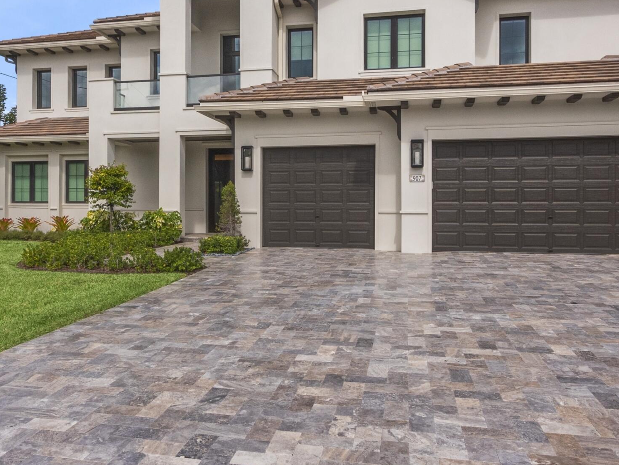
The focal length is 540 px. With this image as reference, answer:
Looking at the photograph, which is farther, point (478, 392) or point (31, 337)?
point (31, 337)

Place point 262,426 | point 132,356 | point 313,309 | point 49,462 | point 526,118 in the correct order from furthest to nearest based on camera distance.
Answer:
point 526,118
point 313,309
point 132,356
point 262,426
point 49,462

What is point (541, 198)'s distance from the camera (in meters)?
12.9

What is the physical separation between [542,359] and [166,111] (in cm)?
1325

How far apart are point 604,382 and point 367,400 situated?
6.65 ft

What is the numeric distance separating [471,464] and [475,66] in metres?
13.1

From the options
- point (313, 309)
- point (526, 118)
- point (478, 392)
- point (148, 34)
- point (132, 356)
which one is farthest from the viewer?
point (148, 34)

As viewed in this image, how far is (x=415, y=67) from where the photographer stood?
584 inches

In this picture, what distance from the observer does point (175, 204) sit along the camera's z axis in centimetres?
1588

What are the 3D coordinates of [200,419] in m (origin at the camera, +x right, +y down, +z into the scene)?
(-0.79, 1.31, 3.79)

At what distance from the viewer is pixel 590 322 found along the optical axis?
662cm

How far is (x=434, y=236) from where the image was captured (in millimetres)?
13178

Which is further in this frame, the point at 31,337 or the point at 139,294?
the point at 139,294

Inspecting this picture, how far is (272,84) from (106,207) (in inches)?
231

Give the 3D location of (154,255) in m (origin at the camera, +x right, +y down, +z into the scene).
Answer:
(-3.12, 0.44, 10.52)

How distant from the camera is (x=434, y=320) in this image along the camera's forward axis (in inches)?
262

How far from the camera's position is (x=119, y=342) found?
5656mm

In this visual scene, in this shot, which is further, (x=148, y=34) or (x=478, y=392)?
(x=148, y=34)

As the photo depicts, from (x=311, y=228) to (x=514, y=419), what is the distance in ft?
34.4

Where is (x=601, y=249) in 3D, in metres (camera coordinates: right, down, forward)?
(6.53, 0.34, 12.72)

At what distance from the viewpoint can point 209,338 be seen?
5815mm

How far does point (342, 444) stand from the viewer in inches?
138

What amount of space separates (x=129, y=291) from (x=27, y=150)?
45.0 ft
